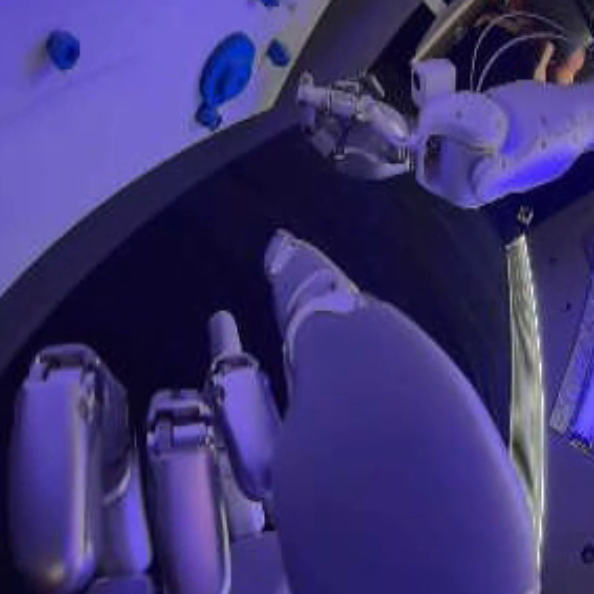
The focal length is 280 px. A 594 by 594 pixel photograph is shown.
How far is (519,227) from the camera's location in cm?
201.3

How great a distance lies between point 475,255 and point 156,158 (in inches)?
71.16

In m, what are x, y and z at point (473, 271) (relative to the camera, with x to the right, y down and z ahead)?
(1.018, -0.153, 1.464)

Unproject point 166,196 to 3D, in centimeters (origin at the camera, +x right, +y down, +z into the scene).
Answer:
(-16.3, -10.7, 33.5)

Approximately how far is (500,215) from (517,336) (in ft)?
3.348

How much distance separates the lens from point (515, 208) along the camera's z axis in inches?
78.23

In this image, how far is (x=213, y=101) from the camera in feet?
0.798

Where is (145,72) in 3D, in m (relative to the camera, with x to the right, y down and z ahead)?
(-0.105, -0.131, 0.166)

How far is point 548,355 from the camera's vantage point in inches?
47.74

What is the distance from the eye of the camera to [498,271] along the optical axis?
1729 mm

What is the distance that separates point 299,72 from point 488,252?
1884 mm

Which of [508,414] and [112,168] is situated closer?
[112,168]

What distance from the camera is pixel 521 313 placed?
1.550m

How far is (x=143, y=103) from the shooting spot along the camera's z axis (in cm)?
18.7

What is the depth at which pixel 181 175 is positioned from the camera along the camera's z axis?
13.21 inches

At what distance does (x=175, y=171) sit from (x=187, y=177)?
39 mm

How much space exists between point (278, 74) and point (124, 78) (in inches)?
9.08

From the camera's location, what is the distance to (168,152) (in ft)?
0.863

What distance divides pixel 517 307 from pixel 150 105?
7.106ft
